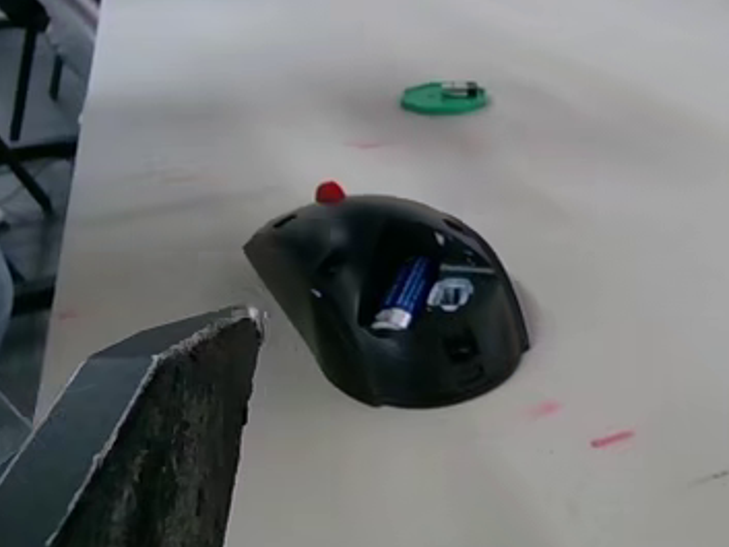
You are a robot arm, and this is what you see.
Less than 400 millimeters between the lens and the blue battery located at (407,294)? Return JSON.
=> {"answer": true}
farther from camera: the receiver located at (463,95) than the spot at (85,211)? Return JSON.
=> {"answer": true}
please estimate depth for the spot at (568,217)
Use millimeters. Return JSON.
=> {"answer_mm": 298}
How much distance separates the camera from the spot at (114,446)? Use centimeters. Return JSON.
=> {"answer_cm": 6.6}
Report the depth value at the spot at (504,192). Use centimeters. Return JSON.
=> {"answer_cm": 32.2}
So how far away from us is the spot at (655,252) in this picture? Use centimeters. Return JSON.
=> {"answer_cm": 26.8}
